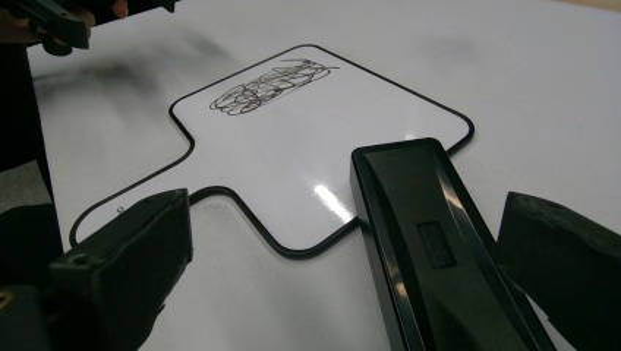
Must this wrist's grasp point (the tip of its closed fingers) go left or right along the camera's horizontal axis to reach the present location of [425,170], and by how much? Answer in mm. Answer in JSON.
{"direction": "right", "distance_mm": 48}

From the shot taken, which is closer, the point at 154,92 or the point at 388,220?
the point at 388,220

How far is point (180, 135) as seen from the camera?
25.3 centimetres

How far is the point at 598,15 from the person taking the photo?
30.2cm

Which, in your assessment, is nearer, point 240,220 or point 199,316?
point 199,316

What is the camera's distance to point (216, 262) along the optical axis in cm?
17.0

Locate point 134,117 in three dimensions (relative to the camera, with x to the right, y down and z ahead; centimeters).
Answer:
(-15.6, -5.2, 28.1)

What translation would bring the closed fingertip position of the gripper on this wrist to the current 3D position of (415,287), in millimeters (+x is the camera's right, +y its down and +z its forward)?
(31, 34, 7)

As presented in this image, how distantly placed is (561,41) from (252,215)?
1.005ft

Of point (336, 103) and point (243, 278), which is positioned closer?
point (243, 278)

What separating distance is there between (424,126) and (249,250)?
0.142 metres

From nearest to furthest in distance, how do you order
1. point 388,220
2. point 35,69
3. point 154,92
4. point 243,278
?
1. point 388,220
2. point 243,278
3. point 154,92
4. point 35,69

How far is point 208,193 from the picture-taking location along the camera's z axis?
203 mm

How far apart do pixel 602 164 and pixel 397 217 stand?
13.8 centimetres

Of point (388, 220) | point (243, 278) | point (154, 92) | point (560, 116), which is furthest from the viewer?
point (154, 92)

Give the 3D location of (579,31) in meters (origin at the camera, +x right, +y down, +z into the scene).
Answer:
(0.244, -0.131, 0.286)

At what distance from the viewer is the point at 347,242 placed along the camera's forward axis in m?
0.168

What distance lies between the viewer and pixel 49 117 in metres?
0.302

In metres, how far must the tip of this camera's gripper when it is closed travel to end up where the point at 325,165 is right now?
0.095

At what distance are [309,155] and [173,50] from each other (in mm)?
261

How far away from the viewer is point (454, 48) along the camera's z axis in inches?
11.46

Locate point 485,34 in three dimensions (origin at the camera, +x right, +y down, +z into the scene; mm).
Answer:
(170, -137, 304)

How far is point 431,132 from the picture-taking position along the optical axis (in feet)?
0.702

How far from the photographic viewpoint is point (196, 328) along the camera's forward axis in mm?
148

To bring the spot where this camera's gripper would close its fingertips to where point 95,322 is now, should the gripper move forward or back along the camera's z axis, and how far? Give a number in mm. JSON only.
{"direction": "back", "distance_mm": 58}

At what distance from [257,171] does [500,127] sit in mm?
166

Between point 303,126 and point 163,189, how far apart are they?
0.351 feet
